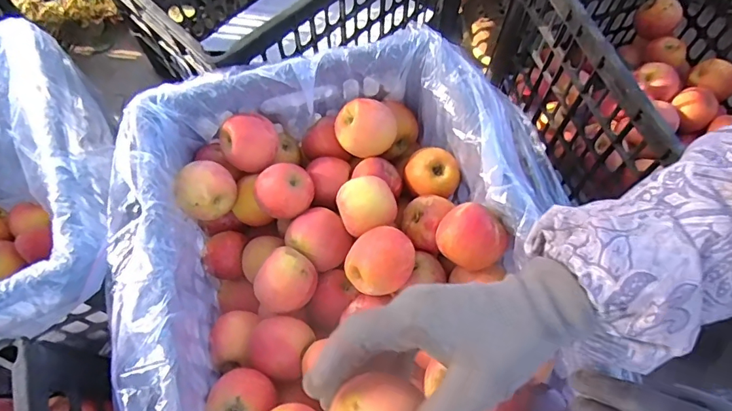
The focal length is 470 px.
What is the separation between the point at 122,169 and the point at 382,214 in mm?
257

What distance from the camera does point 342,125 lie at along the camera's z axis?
528mm

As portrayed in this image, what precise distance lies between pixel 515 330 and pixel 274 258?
271 mm

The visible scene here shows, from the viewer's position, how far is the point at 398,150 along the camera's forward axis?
1.970 ft

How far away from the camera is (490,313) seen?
26.1 cm

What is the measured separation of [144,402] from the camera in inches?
14.61

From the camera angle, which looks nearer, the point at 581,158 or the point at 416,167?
the point at 416,167

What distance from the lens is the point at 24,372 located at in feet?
1.181

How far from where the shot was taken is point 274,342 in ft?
1.429

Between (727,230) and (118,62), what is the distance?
0.983m

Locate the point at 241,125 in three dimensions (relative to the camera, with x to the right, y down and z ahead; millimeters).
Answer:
(-137, -87, 510)

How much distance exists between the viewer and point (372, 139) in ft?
1.706

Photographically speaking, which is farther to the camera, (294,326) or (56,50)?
(56,50)

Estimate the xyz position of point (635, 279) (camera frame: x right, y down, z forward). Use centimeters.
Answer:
(14.4, 3.9, 24.9)

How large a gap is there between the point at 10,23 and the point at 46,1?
18.94 inches

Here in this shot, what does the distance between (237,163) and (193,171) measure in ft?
0.171

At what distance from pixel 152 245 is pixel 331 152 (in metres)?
0.229

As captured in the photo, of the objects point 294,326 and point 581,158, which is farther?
point 581,158

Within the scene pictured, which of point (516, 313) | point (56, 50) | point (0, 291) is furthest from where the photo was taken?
point (56, 50)

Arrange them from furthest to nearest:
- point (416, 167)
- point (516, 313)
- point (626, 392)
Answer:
1. point (416, 167)
2. point (626, 392)
3. point (516, 313)

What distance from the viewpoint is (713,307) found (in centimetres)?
27.1

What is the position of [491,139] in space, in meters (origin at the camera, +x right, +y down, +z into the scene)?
(0.123, -0.065, 0.457)

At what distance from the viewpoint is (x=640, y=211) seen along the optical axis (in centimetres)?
27.5
